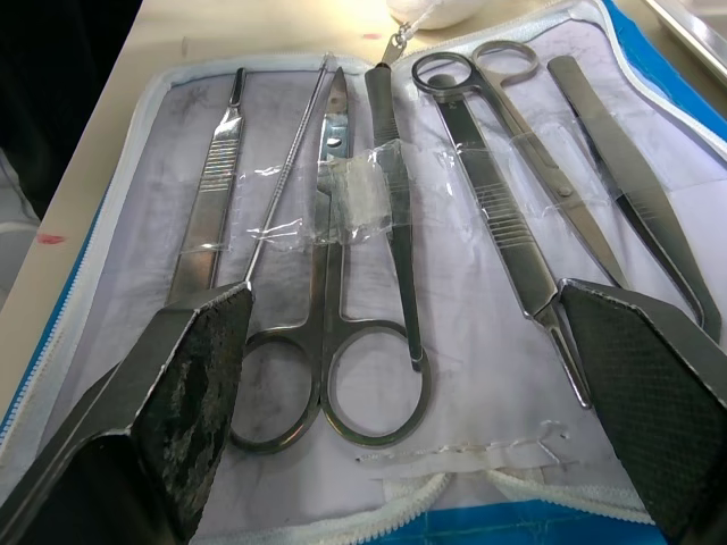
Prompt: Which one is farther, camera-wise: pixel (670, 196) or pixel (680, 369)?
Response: That's pixel (670, 196).

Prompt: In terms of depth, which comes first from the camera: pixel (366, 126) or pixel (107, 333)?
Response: Pretty sure it's pixel (107, 333).

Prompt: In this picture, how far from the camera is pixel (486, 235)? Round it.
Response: The camera is 11cm from pixel (486, 235).

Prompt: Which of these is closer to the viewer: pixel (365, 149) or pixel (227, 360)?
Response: Pretty sure it's pixel (227, 360).

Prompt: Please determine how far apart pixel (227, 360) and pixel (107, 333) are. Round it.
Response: I'd say 4cm.

